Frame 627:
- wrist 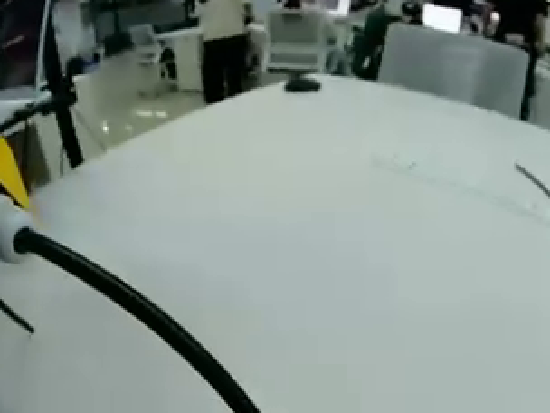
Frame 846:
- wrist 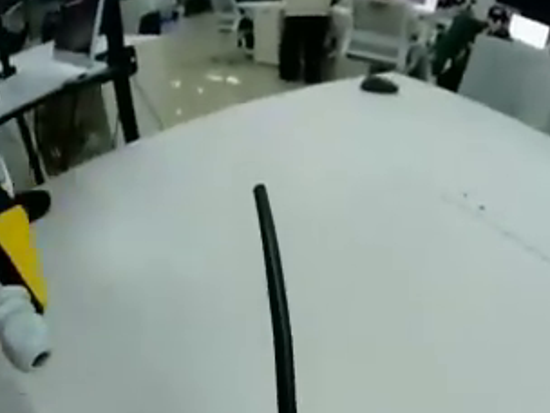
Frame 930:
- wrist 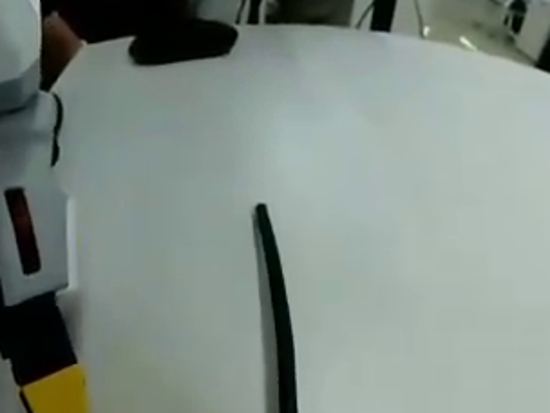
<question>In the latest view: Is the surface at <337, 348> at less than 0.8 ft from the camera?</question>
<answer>Yes</answer>
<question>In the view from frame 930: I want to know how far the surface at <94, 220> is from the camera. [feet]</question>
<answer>0.6 ft</answer>
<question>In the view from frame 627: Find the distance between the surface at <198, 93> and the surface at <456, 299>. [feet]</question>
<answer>13.0 ft</answer>
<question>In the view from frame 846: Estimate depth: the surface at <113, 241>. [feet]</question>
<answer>1.3 ft</answer>
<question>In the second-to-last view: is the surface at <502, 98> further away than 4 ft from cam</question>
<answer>No</answer>
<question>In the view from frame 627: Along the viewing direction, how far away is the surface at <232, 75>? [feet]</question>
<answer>11.4 ft</answer>
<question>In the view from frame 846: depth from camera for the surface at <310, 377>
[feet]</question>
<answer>0.9 ft</answer>
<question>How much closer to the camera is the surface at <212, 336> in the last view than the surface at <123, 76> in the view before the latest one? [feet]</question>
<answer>1.8 ft</answer>
